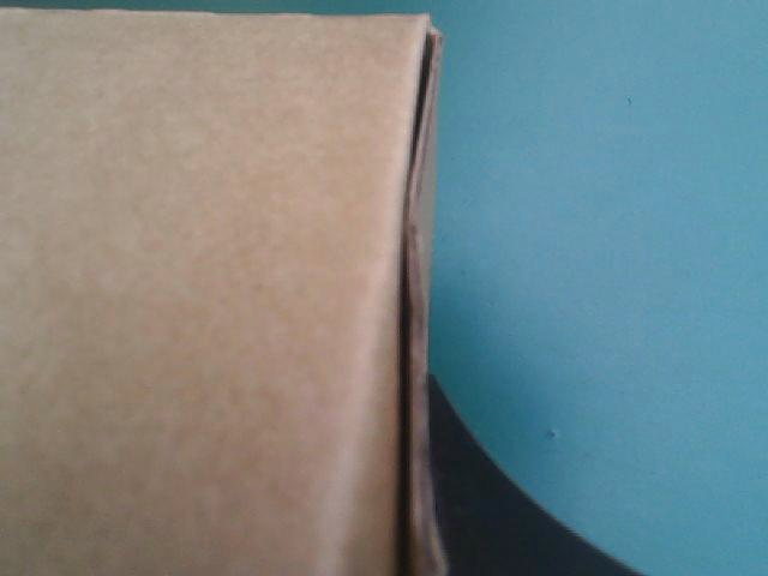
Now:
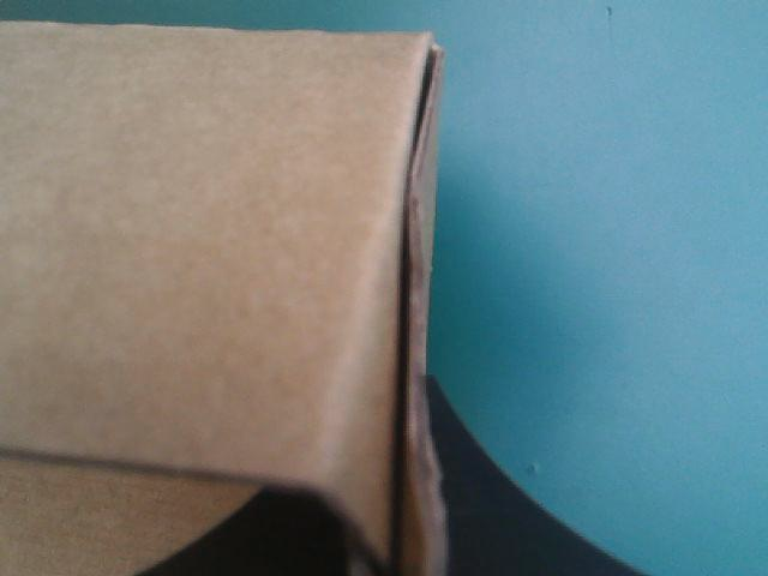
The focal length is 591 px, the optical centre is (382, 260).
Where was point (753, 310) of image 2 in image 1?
[736, 311]
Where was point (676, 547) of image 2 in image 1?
[674, 500]
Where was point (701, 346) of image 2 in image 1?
[696, 337]
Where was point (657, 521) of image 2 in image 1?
[659, 477]
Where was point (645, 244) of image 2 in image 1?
[654, 256]
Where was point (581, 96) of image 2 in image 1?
[610, 145]
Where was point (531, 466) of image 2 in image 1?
[558, 426]
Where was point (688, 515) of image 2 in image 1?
[684, 473]
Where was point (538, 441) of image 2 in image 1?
[565, 406]
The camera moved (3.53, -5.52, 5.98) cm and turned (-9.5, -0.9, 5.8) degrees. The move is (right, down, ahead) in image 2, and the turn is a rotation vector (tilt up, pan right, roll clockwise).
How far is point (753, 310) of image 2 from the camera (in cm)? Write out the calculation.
Same point in image 1: (736, 311)
Lens distortion: small
Corrected for the turn = (736, 311) rotated by (9.5, 0.9, -5.8) degrees = (749, 176)
Parallax in y = 176 - 310 = -134 px
Pixels from centre = 176 - 260 = -84 px
Depth = (focal length · move down - pixels from centre · move ahead) / parallax = (591 · (-5.52) - (-84) · 5.98) / (-134) = (-3262.32 - (-502.32)) / (-134) = -2760 / (-134) = 20.6 cm
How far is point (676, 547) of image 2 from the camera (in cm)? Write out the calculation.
Same point in image 1: (674, 500)
Lens distortion: small
Corrected for the turn = (674, 500) rotated by (9.5, 0.9, -5.8) degrees = (689, 364)
Parallax in y = 364 - 547 = -183 px
Pixels from centre = 364 - 260 = 104 px
Depth = (focal length · move down - pixels from centre · move ahead) / parallax = (591 · (-5.52) - 104 · 5.98) / (-183) = (-3262.32 - 621.92) / (-183) = -3884.24 / (-183) = 21.2 cm
